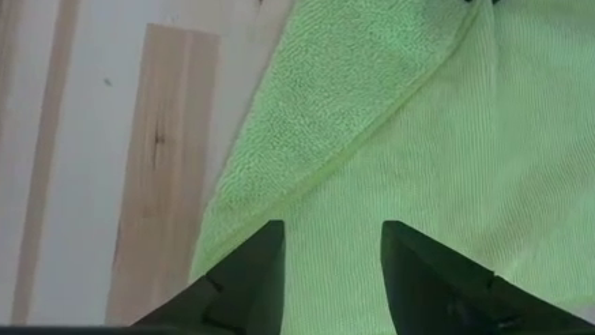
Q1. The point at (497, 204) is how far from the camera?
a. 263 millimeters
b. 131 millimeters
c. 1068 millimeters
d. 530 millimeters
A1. a

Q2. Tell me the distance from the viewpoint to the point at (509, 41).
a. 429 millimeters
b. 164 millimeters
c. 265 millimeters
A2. c

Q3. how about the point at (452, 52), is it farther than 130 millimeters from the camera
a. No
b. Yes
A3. b

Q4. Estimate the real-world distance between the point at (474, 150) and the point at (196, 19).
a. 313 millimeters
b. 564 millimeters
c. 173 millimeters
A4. c

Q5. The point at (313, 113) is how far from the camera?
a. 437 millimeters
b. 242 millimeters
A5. b

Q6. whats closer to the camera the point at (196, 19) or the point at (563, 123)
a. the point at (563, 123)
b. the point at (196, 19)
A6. b

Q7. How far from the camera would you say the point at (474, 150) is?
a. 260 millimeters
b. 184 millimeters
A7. a

